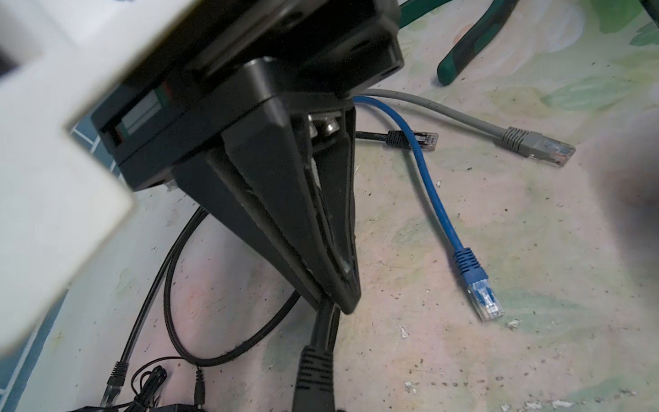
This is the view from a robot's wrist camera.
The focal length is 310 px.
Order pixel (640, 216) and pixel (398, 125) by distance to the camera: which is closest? Pixel (640, 216) sits closer.
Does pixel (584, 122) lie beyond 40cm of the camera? no
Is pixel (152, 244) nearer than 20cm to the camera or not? no
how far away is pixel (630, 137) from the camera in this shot The camera is 21.2cm from pixel (630, 137).
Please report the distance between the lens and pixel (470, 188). Depth: 24.0cm.
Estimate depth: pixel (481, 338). 18.4cm or so.
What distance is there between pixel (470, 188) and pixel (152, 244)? 39.2cm or so.
